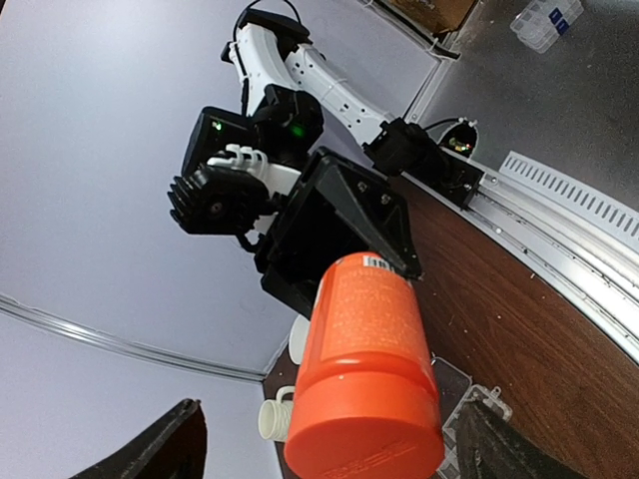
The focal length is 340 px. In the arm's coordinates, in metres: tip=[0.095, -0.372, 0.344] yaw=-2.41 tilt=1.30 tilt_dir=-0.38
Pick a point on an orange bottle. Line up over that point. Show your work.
Orange bottle: pixel (364, 423)
Spot straight below the gripper: (332, 423)
Error right in the picture ≈ 0.014 m
Error up in the picture ≈ -0.001 m
Picture right, in the arm's axes = (cos(yaw), sin(yaw)) = (cos(-2.41), sin(-2.41)) = (-0.744, -0.668)
Picture up, in the arm's axes = (-sin(yaw), cos(yaw)) = (0.668, -0.744)
Move = error right · picture right + error up · picture up = 0.014 · (-0.744, -0.668) + (-0.001) · (0.668, -0.744) = (-0.011, -0.009) m
New position = tip + move = (0.095, -0.372) + (-0.011, -0.009) = (0.084, -0.381) m
Length of the move = √((-0.011)² + (-0.009)²) = 0.014 m
Lined up already (within 0.02 m)? 0.014 < 0.02, so yes
